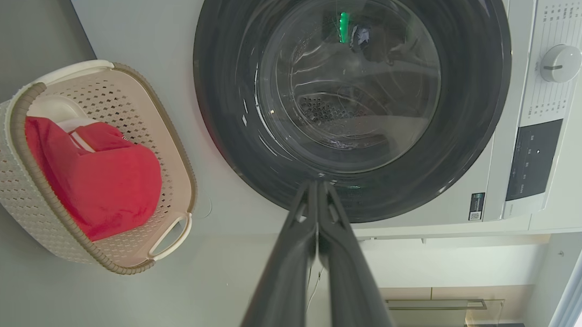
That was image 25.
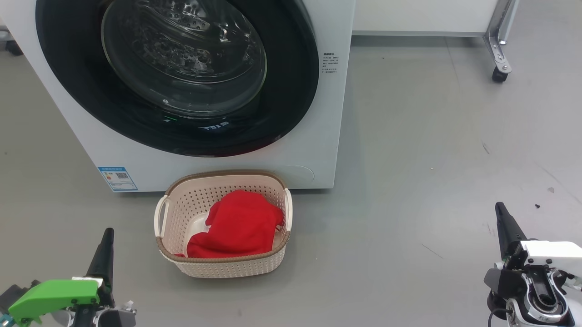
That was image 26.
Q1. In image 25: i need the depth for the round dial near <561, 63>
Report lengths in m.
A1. 0.399 meters

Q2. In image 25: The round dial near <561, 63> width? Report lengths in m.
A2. 0.056 meters

